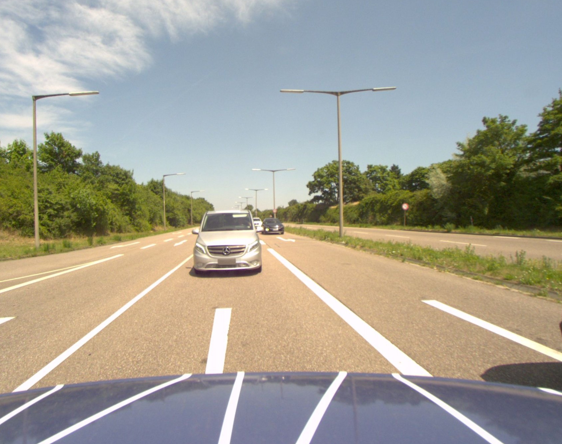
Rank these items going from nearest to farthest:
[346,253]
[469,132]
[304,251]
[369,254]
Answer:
[369,254] → [346,253] → [304,251] → [469,132]

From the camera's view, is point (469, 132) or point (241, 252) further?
point (469, 132)

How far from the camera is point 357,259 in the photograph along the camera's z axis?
11.8m

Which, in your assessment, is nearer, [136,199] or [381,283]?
[381,283]

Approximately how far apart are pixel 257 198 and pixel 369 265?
67.5 metres

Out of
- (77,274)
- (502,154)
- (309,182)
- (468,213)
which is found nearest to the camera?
(77,274)

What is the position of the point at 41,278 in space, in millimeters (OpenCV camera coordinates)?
(-7577, 1802, 8580)

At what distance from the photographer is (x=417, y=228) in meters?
28.0

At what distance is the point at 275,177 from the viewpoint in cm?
4702

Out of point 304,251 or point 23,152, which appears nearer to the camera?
point 304,251

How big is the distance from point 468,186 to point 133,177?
3872 centimetres

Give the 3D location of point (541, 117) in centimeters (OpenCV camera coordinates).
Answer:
(1728, -701, 2303)

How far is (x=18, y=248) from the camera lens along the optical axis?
54.6ft

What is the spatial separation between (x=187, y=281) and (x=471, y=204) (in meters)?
27.9

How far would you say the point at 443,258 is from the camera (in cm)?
1009

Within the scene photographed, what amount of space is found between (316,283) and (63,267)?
32.7 feet

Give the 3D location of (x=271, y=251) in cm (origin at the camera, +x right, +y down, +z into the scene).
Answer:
(-61, 146, 1480)

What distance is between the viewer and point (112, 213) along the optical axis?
29652 millimetres

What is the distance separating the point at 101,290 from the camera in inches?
272

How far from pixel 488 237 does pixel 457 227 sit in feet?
27.5

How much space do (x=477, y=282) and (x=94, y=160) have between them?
32161 mm

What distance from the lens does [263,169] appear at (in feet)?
153

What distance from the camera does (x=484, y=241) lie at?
58.6 ft
